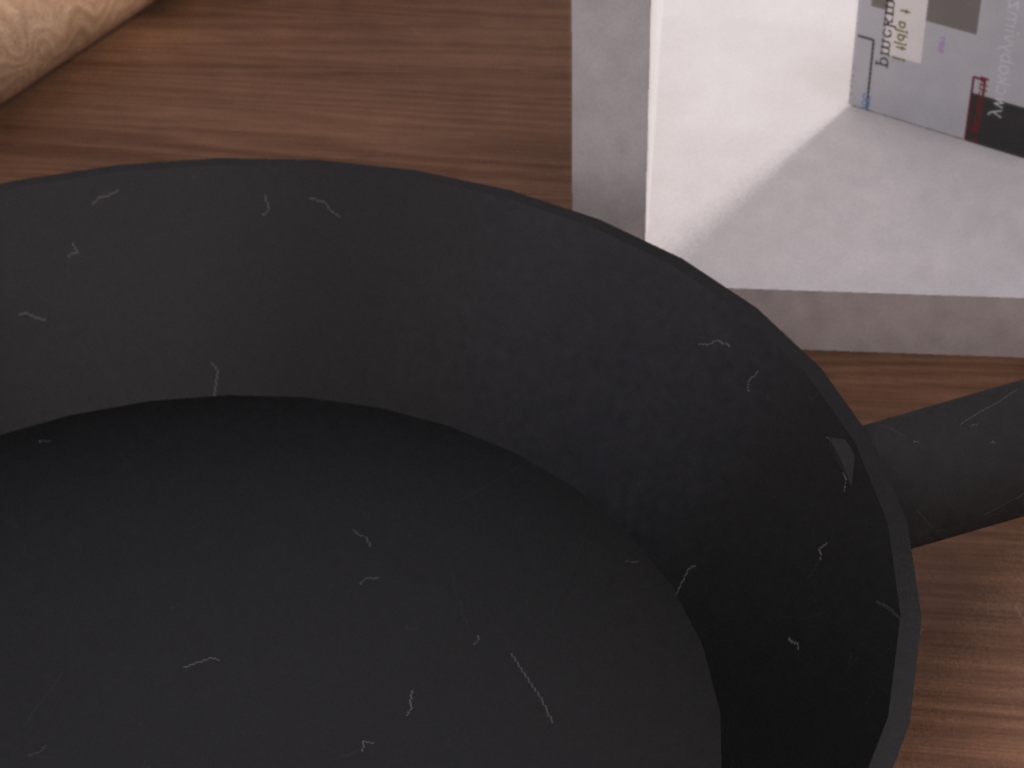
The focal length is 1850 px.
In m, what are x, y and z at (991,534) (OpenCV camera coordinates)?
(0.091, 0.029, 0.350)

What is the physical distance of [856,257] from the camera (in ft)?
1.314

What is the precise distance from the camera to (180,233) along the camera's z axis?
0.380 metres

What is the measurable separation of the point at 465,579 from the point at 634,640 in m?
0.034

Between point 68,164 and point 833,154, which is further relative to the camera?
point 68,164

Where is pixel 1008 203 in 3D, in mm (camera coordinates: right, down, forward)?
(112, -41, 417)

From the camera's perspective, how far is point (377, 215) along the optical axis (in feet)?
1.232

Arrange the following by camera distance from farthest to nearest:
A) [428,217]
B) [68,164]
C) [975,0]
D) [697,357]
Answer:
[68,164], [975,0], [428,217], [697,357]

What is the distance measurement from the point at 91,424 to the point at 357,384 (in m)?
0.055

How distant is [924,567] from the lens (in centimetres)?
34.3

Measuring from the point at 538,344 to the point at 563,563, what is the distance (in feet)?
0.155

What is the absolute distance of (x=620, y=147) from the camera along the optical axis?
37.4 cm

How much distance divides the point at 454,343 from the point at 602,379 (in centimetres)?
3.5

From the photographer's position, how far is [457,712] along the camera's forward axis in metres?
0.310

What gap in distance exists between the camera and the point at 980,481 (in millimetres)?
297

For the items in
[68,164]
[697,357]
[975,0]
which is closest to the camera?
[697,357]

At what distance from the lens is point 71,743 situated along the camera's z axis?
30.7cm

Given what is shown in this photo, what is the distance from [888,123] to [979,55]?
0.030 metres

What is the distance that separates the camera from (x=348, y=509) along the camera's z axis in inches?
13.92

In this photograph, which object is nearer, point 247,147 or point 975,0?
point 975,0

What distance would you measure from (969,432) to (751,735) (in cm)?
6.0

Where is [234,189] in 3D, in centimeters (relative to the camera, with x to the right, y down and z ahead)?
(-5.7, -4.0, 37.9)

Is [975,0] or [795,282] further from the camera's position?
[975,0]
